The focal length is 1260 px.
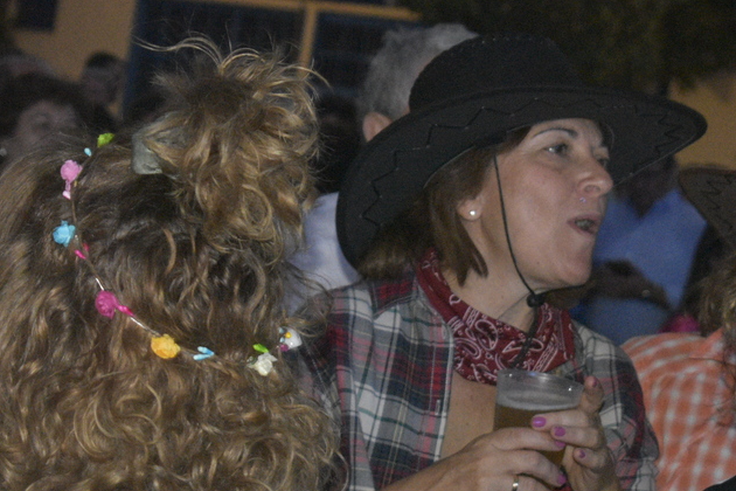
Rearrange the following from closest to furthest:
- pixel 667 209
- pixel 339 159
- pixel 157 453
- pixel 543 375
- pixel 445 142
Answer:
pixel 157 453 < pixel 543 375 < pixel 445 142 < pixel 339 159 < pixel 667 209

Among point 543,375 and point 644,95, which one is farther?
point 644,95

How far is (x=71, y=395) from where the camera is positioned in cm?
183

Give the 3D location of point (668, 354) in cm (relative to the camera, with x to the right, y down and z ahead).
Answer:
(87, 32, 359)

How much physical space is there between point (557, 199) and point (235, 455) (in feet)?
5.20

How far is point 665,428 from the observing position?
3448mm

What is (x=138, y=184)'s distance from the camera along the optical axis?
190 centimetres

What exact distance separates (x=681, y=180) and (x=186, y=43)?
7.81ft

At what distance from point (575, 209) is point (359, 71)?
2440 centimetres

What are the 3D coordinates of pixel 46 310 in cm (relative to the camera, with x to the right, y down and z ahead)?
(-47, 10, 188)

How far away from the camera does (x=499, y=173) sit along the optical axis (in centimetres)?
329

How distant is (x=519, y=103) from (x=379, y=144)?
1.26 feet

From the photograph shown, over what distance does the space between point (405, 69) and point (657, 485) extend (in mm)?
1931

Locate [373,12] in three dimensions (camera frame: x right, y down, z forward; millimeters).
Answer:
(119, -4955, 26752)

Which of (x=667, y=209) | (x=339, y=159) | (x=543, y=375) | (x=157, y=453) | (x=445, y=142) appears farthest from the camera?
(x=667, y=209)

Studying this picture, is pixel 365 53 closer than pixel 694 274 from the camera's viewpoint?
No

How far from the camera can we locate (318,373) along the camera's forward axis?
298 cm

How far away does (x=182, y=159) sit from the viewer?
1838 mm

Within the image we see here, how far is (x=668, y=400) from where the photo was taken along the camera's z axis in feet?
11.4

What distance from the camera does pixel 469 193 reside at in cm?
332

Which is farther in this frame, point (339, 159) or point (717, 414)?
point (339, 159)

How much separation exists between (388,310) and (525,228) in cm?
41

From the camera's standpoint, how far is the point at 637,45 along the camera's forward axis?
20463mm
